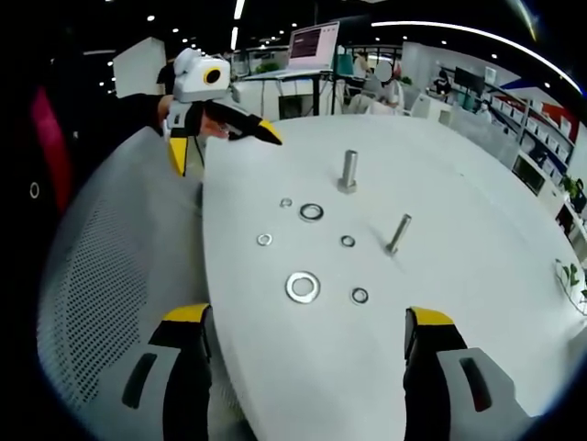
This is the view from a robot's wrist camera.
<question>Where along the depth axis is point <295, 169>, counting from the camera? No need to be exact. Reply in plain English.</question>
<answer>About 14 inches from the camera.</answer>
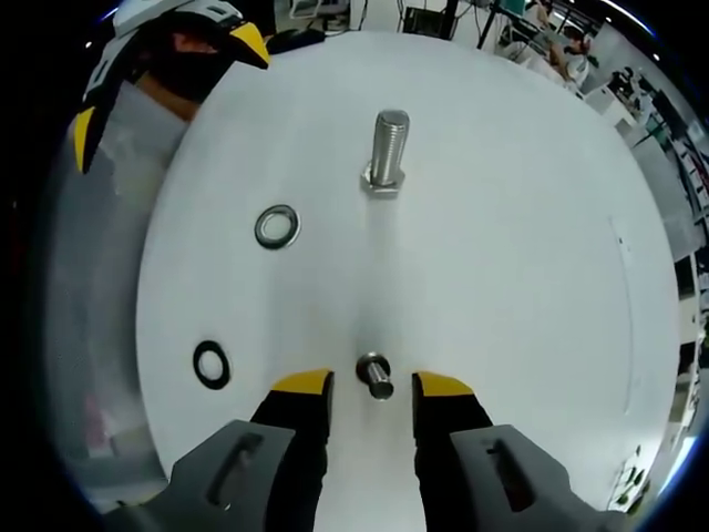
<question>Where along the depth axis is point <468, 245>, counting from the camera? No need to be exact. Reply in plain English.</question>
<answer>About 6 inches from the camera.</answer>
